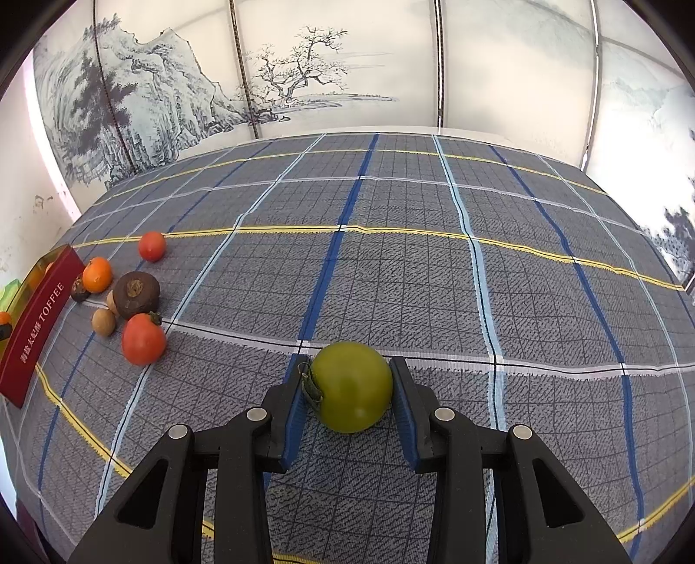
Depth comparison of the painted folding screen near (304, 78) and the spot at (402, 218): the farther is the painted folding screen near (304, 78).
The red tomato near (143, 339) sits 5 inches from the camera.
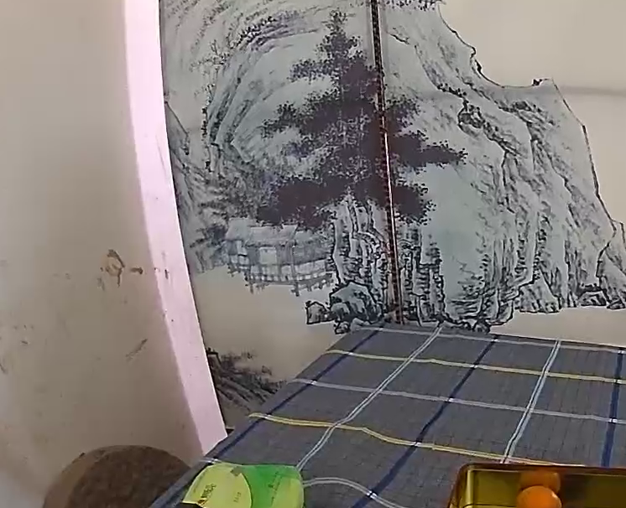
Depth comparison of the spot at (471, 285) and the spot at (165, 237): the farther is the spot at (165, 237).
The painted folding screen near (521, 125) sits 32 inches from the camera.
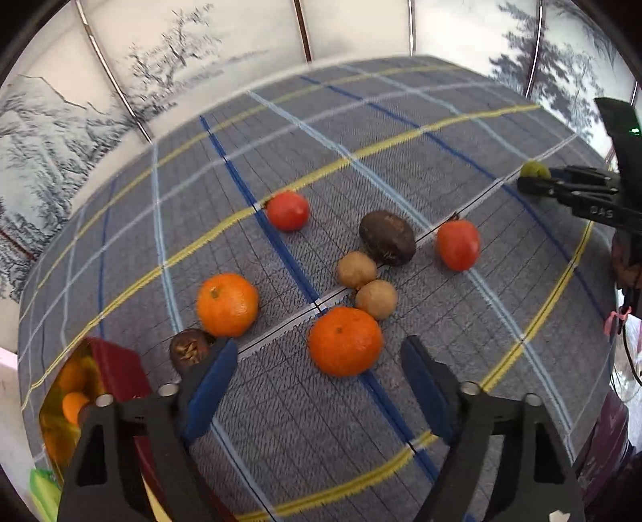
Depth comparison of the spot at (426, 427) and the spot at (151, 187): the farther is the spot at (151, 187).
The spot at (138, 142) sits 17 inches from the camera.
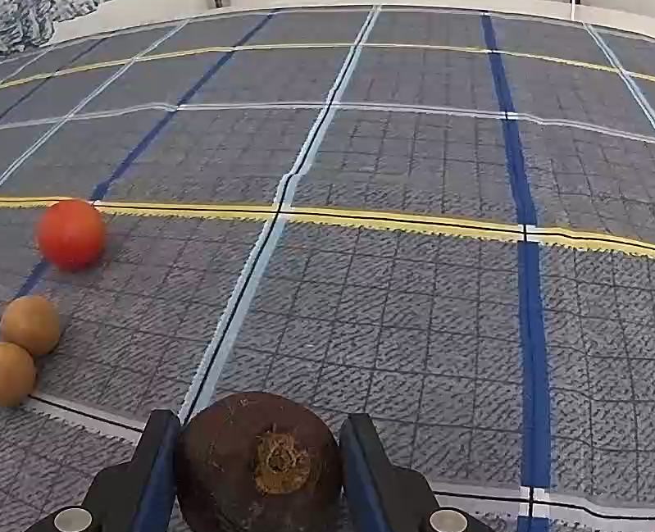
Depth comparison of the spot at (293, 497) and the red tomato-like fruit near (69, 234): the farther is the red tomato-like fruit near (69, 234).
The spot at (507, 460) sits 5 inches from the camera.
